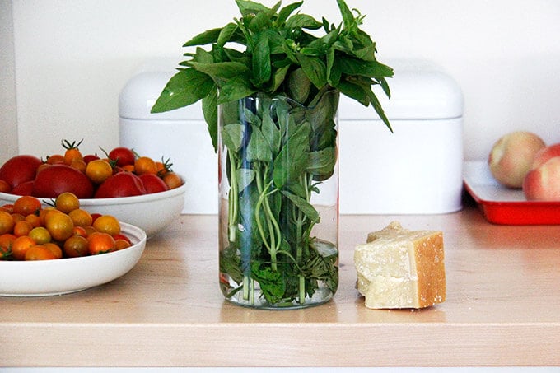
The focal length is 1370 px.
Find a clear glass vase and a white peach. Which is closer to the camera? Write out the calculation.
Clear glass vase: pixel (279, 201), depth ≈ 125.7 cm
White peach: pixel (514, 157), depth ≈ 174.7 cm
Compare the depths: 125.7 < 174.7
Closer to the camera: clear glass vase
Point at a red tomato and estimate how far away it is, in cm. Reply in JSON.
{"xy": [62, 182], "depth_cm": 146.4}
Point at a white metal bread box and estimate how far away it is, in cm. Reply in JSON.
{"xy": [363, 144], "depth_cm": 166.0}
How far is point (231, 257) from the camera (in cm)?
128.5
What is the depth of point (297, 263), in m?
1.264
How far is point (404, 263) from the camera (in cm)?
126.5
